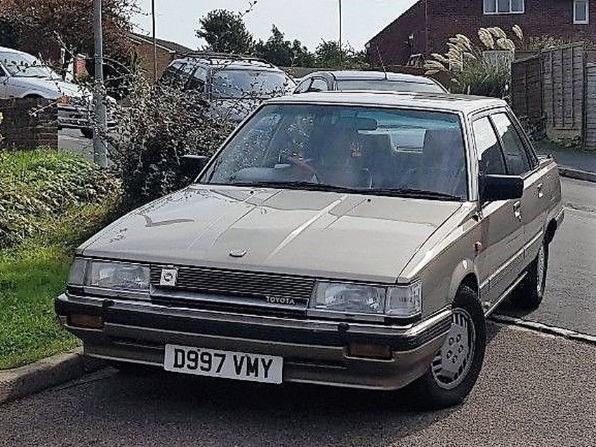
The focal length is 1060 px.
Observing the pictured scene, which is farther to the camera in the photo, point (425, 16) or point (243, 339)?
point (425, 16)

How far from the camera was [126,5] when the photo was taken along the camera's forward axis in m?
13.1

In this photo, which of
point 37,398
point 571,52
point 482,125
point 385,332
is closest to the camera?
point 385,332

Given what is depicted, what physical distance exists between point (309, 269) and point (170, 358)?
2.71ft

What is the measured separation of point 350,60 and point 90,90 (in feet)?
156

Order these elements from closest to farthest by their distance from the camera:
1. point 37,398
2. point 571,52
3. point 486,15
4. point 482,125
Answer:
1. point 37,398
2. point 482,125
3. point 571,52
4. point 486,15

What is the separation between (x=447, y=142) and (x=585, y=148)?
1852 cm

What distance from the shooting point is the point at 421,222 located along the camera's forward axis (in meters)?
5.56

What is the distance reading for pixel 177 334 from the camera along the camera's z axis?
5070 mm

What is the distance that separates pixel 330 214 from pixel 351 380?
1.05 metres

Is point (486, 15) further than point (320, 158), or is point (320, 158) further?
point (486, 15)

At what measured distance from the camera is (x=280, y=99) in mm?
7125

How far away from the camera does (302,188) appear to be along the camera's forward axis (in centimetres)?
624

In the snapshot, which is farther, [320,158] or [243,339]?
[320,158]

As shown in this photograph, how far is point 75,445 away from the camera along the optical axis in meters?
5.04

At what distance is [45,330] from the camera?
668 centimetres

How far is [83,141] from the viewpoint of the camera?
1733cm

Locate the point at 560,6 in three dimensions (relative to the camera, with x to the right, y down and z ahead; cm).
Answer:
(1248, -1031, 5047)

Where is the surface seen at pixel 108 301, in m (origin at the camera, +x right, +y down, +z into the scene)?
(-0.93, 0.38, 5.24)

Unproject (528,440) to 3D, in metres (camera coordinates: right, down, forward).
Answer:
(1.13, 1.06, 5.19)

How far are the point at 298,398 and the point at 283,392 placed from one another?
0.12 meters

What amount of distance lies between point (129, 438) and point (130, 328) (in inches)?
20.7

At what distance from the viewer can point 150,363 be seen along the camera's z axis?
5.24 meters
